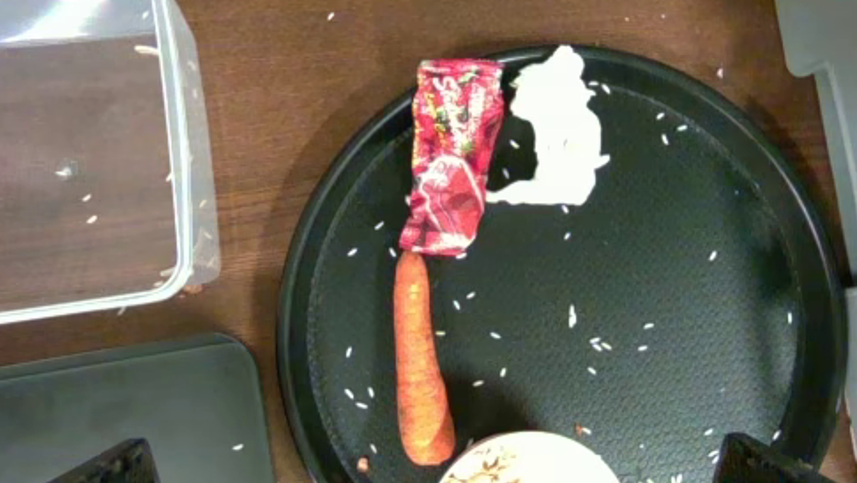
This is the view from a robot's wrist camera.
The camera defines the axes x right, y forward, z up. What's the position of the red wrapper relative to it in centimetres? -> [1.0, 35.0, 9.8]
